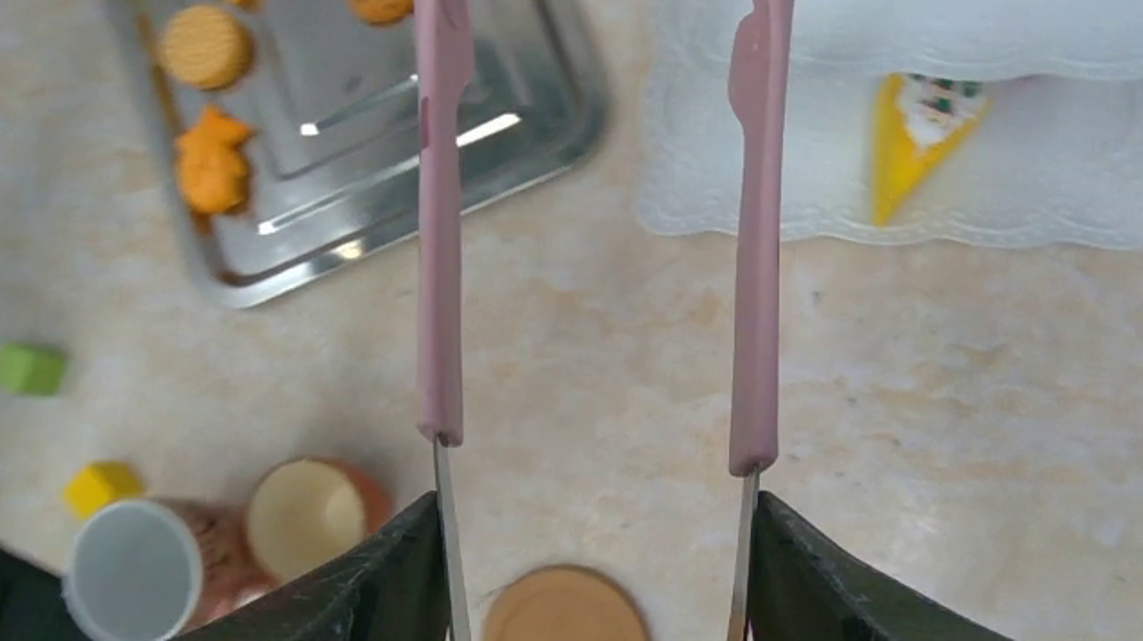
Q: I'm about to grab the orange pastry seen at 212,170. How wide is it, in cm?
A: 3.8
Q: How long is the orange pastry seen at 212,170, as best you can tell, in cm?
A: 6.3
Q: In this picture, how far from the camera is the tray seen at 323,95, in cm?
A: 44.6
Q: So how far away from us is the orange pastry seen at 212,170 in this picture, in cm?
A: 43.7
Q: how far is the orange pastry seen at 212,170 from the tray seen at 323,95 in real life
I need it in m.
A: 0.076
